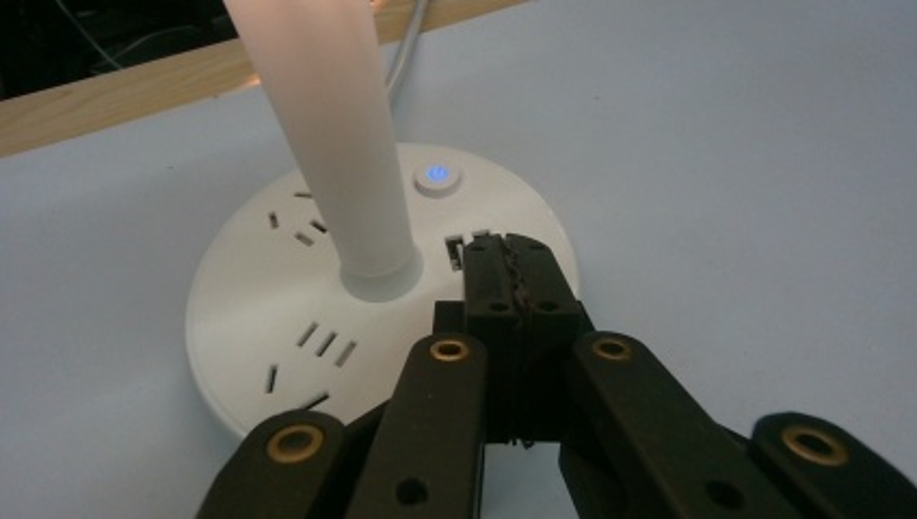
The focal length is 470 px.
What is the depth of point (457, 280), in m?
0.135
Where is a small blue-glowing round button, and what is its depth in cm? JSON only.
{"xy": [437, 178], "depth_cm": 15.7}
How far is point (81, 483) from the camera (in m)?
0.134
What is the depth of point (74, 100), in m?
0.281
